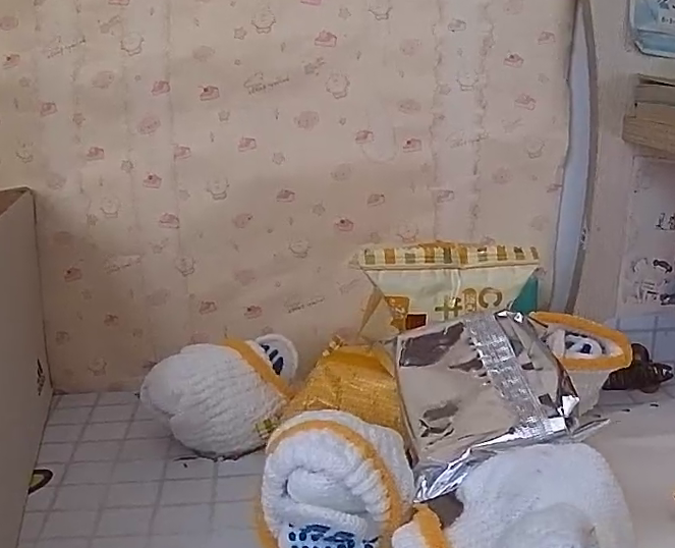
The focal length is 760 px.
what's the real distance point <661, 260> to point <460, 120>
Roughly is fine. Reply in plain English.
=> It's about 138 millimetres.
If you stretched a string from point <662, 518> straight to point <305, 42>, how long would it be? Roughly is fine. Reply in plain English.
=> I get 282 millimetres.
Tell which is farther away: point <662, 518> or point <47, 463>. Reply in plain English.
=> I'd go with point <47, 463>.
For this image, is point <485, 416> less than 100 millimetres away from the camera? Answer yes or no.
=> No
Please estimate how far point <485, 416> lies from point <670, 241>. Roughly is fine. Reply in plain English.
=> It's about 207 millimetres.
Check: point <670, 241> nearer than 900 millimetres to camera? Answer yes or no.
=> Yes
Camera distance of point <460, 120>? Roughly is fine. Reply in plain English.
=> About 395 millimetres.
